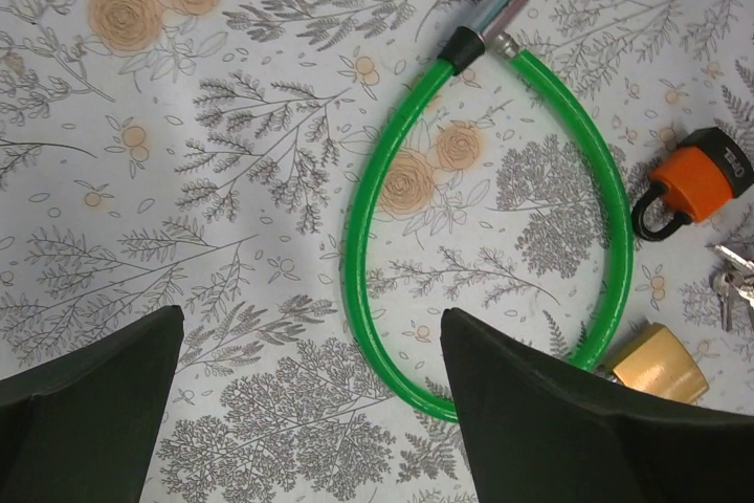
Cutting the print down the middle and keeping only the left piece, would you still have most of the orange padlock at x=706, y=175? no
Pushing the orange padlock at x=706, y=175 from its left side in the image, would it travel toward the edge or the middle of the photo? the edge
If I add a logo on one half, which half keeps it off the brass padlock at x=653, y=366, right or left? left
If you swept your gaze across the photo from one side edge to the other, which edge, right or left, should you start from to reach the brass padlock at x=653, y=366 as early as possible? right
